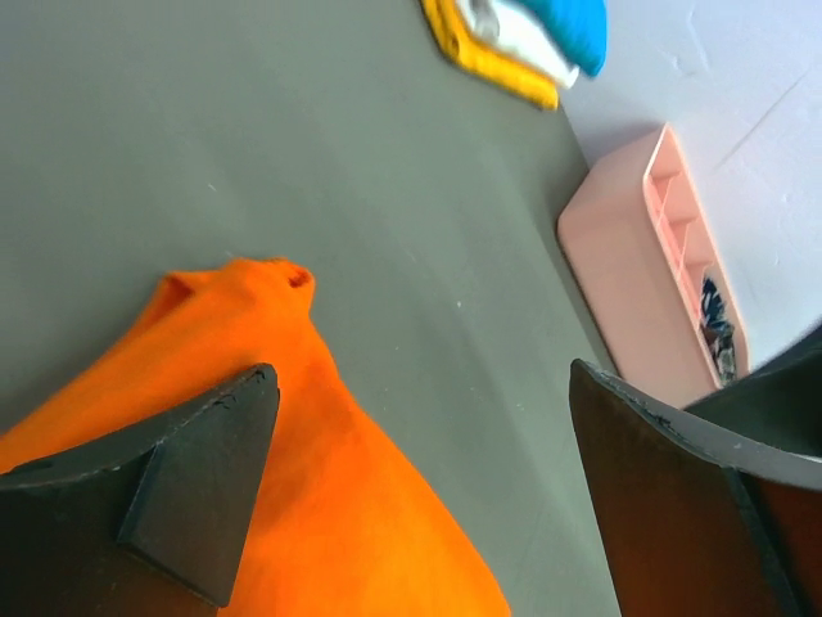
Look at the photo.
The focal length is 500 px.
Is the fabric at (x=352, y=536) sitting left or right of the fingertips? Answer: left
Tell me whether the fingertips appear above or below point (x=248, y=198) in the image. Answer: below
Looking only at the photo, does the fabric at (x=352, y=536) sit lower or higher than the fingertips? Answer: lower
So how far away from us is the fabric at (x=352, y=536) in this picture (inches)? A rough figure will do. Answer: 7 inches
